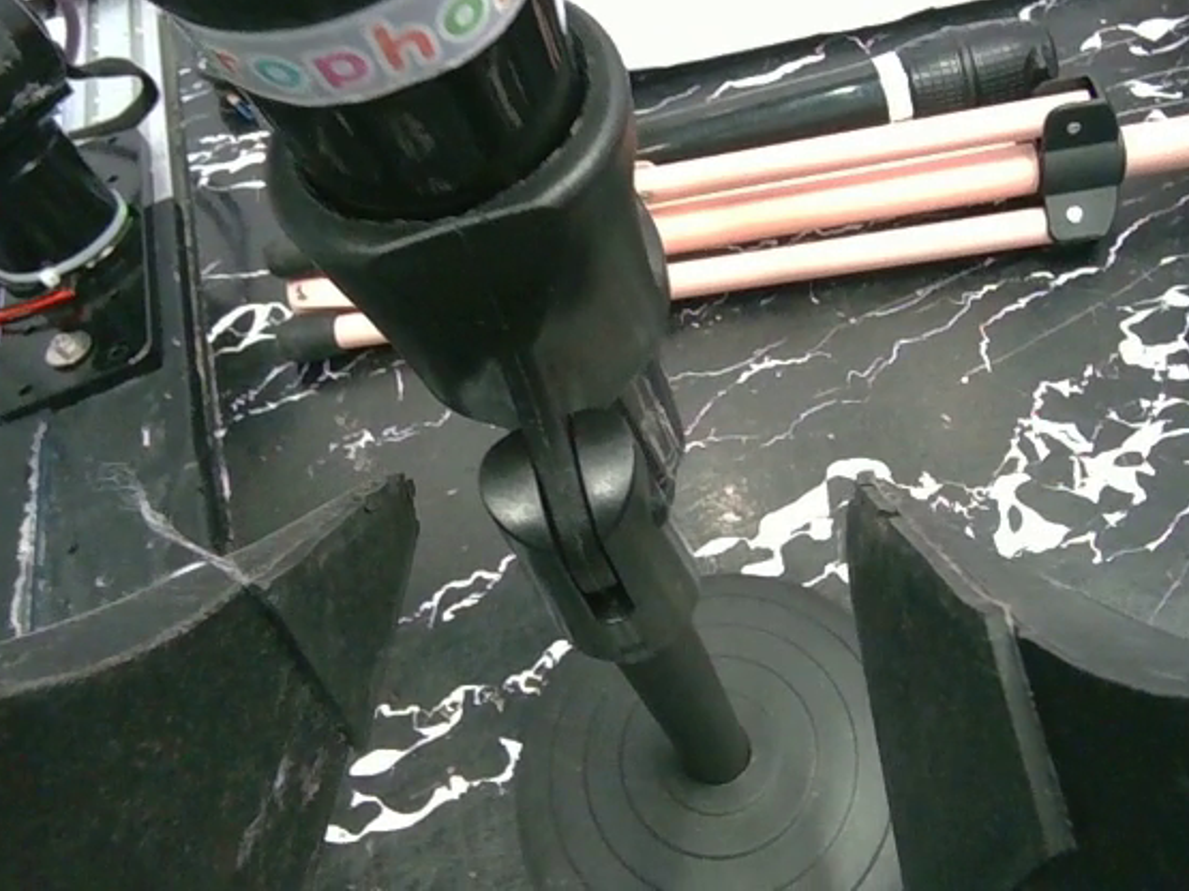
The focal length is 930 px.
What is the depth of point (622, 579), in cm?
12.7
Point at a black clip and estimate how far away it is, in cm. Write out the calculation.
Location: (1082, 142)
Opposite edges: (1039, 161), (1125, 159)
Size in the image = √((1125 − 1039)² + (161 − 159)²) = 86 px
Actual size ≈ 3.1 cm
Distance = focal length × actual size / size in the image = 930 × 3.1 / 86 = 33.5 cm
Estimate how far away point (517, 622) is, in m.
0.292
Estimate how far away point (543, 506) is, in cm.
11.8
